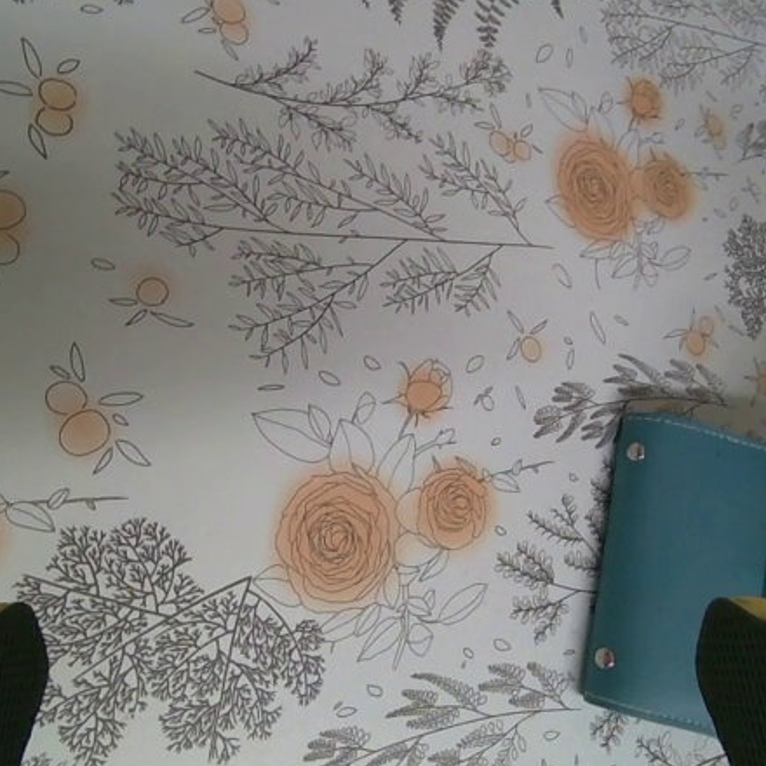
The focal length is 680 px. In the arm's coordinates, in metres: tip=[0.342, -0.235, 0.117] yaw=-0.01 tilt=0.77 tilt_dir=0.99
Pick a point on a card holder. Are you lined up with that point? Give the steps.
Card holder: pixel (721, 514)
Where the gripper would land, going straight down: (195, 573)
Error right in the image ~ 0.178 m
Error up in the image ~ 0.012 m
Image right, in the arm's axes = (cos(yaw), sin(yaw)) = (cos(-0.01), sin(-0.01)) = (1.000, -0.010)
Image up, in the arm's axes = (-sin(yaw), cos(yaw)) = (0.010, 1.000)
Move = error right * image right + error up * image up = 0.178 * (1.000, -0.010) + 0.012 * (0.010, 1.000) = (0.178, 0.010) m
Goal = tip + move = (0.342, -0.235) + (0.178, 0.010) = (0.520, -0.225) m
Length of the move = sqrt(0.178**2 + 0.010**2) = 0.178 m
Lined up (within 0.02 m)? 0.178 >= 0.02, so no
